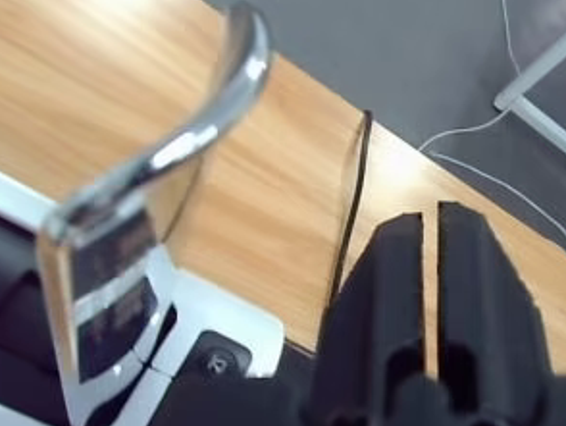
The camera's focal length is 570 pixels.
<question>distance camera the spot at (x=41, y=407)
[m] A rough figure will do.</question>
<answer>~0.19 metres</answer>
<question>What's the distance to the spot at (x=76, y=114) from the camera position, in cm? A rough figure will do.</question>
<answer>~48 centimetres</answer>
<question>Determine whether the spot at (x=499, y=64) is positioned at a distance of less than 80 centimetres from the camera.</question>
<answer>Nope</answer>
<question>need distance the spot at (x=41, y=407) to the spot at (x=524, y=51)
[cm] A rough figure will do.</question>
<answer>~216 centimetres</answer>
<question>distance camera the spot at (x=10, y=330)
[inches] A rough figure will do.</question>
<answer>~8 inches</answer>
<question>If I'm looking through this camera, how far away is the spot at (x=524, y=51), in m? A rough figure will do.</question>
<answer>~2.01 metres</answer>
